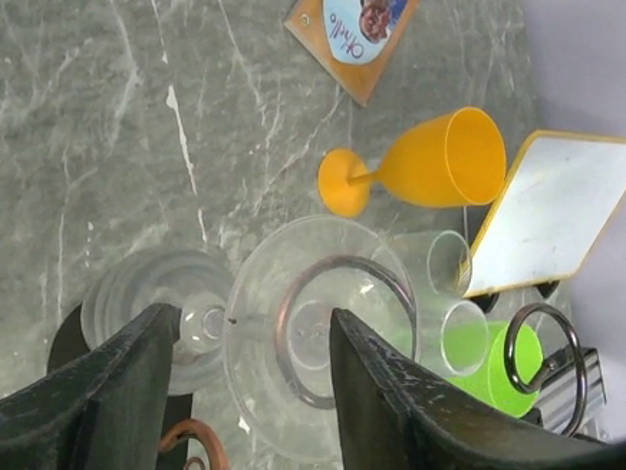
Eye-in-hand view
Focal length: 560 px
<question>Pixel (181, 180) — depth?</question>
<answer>49.3 centimetres.</answer>
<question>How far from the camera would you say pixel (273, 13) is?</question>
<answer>56.9 centimetres.</answer>
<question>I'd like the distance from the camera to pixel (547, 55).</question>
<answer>89.3 centimetres.</answer>
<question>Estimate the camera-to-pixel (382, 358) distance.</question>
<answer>11.5 centimetres.</answer>
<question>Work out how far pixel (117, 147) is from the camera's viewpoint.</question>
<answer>45.7 centimetres.</answer>
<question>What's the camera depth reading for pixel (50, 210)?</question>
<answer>42.0 centimetres.</answer>
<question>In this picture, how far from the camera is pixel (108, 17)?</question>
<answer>45.8 centimetres.</answer>
